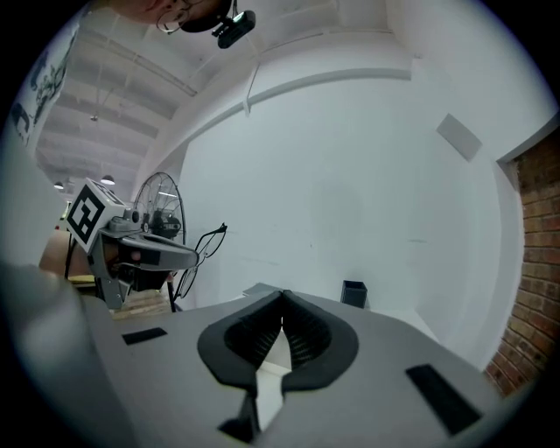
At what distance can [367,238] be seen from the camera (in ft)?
1.71

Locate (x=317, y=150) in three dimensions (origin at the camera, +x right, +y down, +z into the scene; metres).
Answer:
(0.198, -0.404, 0.657)

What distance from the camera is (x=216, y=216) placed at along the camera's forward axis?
0.96 metres

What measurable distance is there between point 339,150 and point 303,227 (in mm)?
451

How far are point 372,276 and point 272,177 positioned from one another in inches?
29.01

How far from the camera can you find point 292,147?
723mm

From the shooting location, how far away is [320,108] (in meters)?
0.66

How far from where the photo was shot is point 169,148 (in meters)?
1.69

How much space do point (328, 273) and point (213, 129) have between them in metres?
1.70

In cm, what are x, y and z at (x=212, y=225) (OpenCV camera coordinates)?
(-54.4, 1.3, 97.5)

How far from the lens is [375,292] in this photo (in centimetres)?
47.9

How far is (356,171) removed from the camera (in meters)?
0.56

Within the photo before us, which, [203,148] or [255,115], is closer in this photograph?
[255,115]

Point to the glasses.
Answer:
(206,245)

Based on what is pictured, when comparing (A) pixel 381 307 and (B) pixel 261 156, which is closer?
(A) pixel 381 307

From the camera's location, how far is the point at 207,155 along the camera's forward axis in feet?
3.70

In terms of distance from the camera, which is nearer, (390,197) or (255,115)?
(390,197)

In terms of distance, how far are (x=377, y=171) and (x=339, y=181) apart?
0.620 feet
